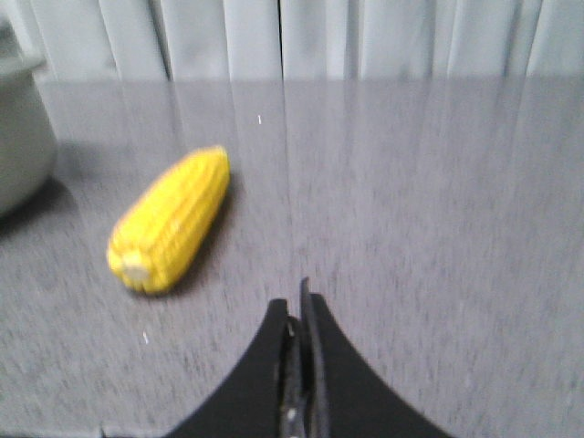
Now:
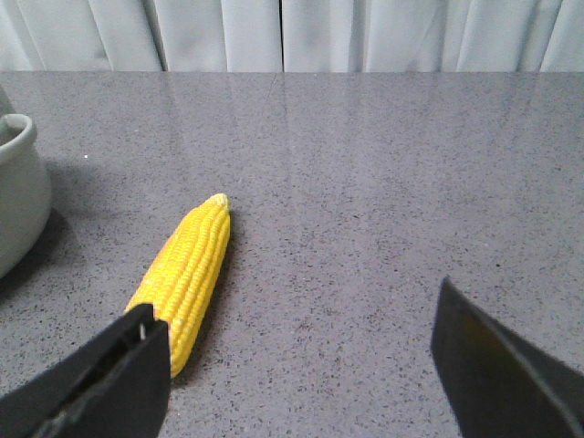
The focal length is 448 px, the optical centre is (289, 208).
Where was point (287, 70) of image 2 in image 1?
[286, 75]
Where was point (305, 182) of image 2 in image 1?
[302, 150]
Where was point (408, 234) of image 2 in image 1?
[403, 183]
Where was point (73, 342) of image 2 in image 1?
[70, 265]
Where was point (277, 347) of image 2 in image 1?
[275, 265]
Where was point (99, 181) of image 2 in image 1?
[103, 152]
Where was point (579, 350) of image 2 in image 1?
[578, 263]
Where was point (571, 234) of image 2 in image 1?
[564, 181]
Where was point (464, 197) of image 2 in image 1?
[457, 157]
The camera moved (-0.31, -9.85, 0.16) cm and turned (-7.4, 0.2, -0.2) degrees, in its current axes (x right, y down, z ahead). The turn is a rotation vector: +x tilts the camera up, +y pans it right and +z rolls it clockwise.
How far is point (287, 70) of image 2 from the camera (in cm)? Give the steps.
Match in image 1: (286, 75)
Lens distortion: small
With the camera's turn undone = (286, 75) rotated by (7.4, -0.2, 0.2) degrees = (285, 9)
Shift in y = 9 - 70 = -61 px
Pixels from centre = 9 - 208 = -199 px
Depth = (focal length * move down - pixels from centre * move ahead) / shift = (448 * (-9.85) - (-199) * 0.16) / (-61) = (-4412.8 - (-31.84)) / (-61) = -4380.96 / (-61) = 71.8 cm
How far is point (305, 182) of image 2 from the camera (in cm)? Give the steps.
Match in image 1: (302, 150)
Lens distortion: small
With the camera's turn undone = (302, 150) rotated by (7.4, -0.2, 0.2) degrees = (301, 90)
Shift in y = 90 - 182 = -92 px
Pixels from centre = 90 - 208 = -118 px
Depth = (focal length * move down - pixels from centre * move ahead) / shift = (448 * (-9.85) - (-118) * 0.16) / (-92) = (-4412.8 - (-18.88)) / (-92) = -4393.92 / (-92) = 47.8 cm
